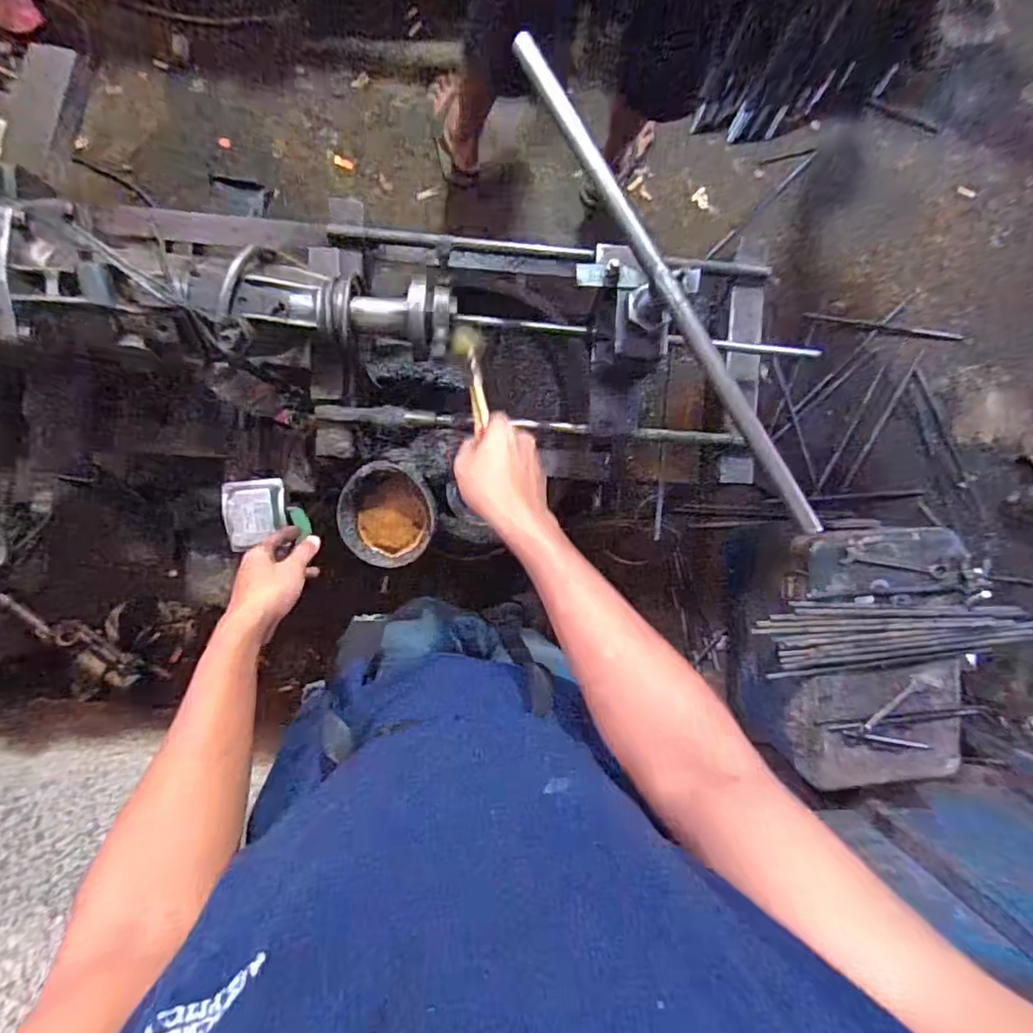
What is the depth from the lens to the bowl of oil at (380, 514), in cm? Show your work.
Edge pixels: (386, 460), (386, 569)
Real span parallel to the image plane ~ 13.8 cm
Span in pixels = 569 - 460 = 109 px
Focal length ~ 570 px
Depth = focal length * real span / span in pixels = 570 * 13.8 / 109 = 72.2 cm
